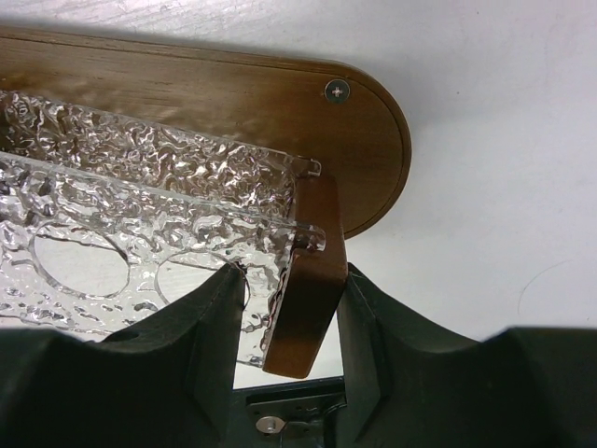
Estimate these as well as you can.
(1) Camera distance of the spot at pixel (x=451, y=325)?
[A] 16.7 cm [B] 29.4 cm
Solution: B
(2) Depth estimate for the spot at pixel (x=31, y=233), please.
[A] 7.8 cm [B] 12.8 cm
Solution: B
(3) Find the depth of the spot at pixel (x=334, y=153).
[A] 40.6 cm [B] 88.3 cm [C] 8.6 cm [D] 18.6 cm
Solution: D
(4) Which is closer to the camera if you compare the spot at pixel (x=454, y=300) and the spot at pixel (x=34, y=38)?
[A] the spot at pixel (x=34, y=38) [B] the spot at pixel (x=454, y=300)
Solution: A
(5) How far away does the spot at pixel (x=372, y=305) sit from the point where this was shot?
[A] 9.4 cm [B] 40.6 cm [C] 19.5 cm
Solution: A
